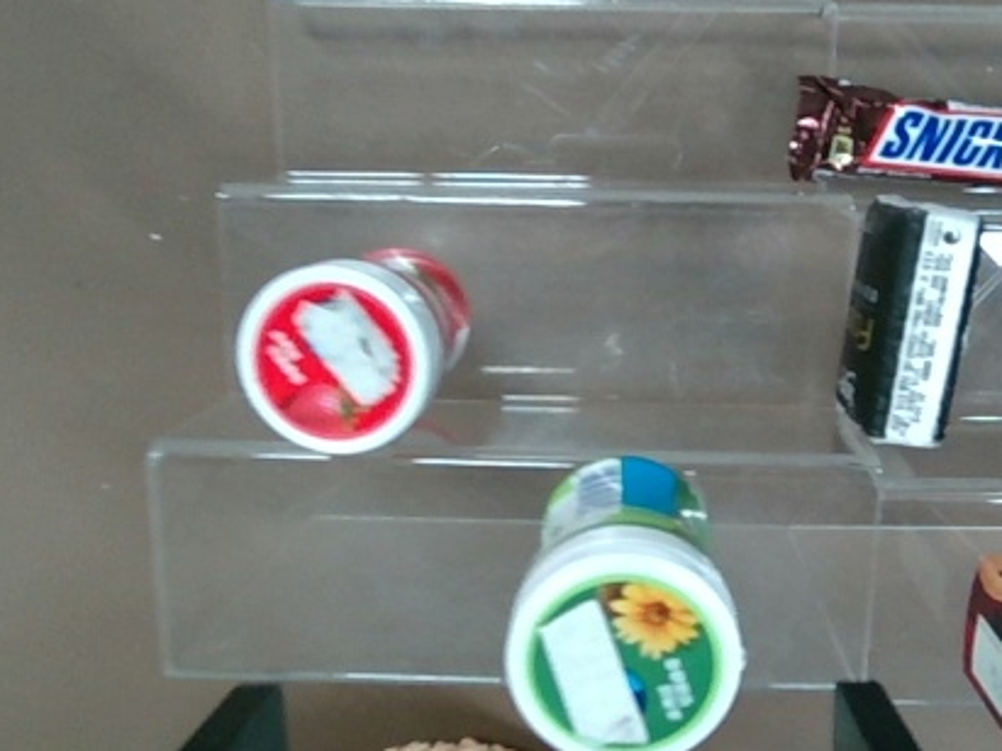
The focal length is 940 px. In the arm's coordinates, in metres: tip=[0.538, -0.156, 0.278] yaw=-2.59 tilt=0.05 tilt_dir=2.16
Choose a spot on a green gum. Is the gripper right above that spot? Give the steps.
Green gum: at (625, 642)
Where the gripper would land: (581, 552)
Gap right in the picture ~ 0.010 m
Gap up in the picture ~ -0.019 m
Picture right, in the arm's axes = (cos(yaw), sin(yaw)) = (cos(-2.59), sin(-2.59)) = (-0.852, -0.524)
Picture up, in the arm's axes = (-sin(yaw), cos(yaw)) = (0.524, -0.852)
Move = gap right * picture right + gap up * picture up = 0.010 * (-0.852, -0.524) + (-0.019) * (0.524, -0.852) = (-0.018, 0.011) m
Goal = tip + move = (0.538, -0.156) + (-0.018, 0.011) = (0.520, -0.145) m
Distance to move = sqrt((-0.018)**2 + 0.011**2) = 0.021 m
Lined up (within 0.02 m)? 0.021 >= 0.02, so no
